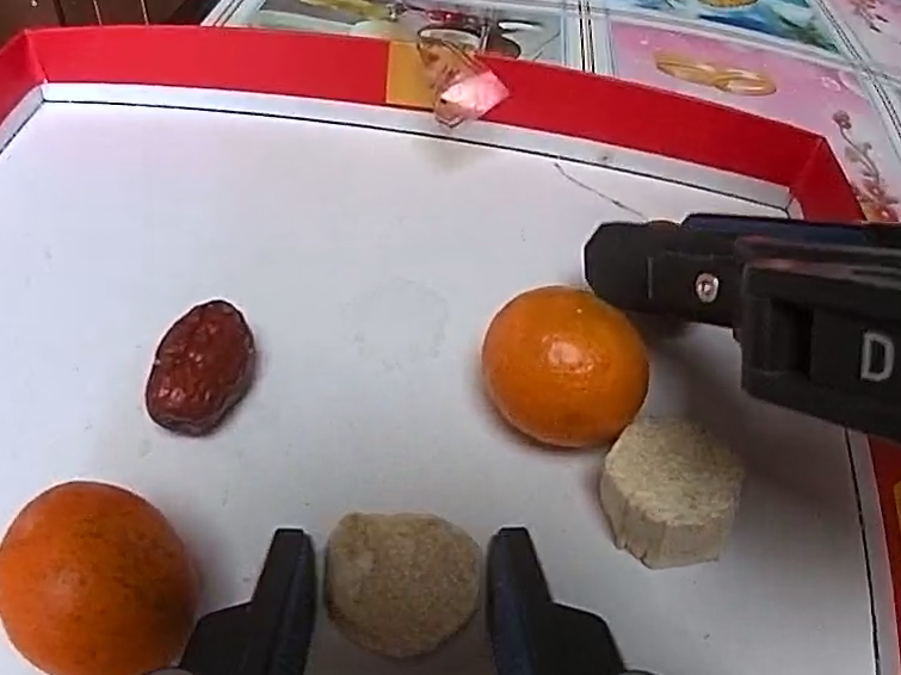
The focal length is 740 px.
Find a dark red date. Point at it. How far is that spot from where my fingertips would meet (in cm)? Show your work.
Where the fingertips would meet: at (394, 560), depth ≈ 13.1 cm
Dark red date: at (208, 354), depth ≈ 14.3 cm
Forward = object depth − fingertip depth = 14.3 − 13.1 = 1.2 cm
Right of the fingertips ≈ -3.7 cm
Down from the fingertips ≈ -3.8 cm
Straight-line distance = √(forward² + right² + down²) = √(1.2² + (-3.7)² + (-3.8)²) = 5.4 cm
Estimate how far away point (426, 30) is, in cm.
27.8
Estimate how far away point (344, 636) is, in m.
0.123
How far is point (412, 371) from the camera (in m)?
0.160
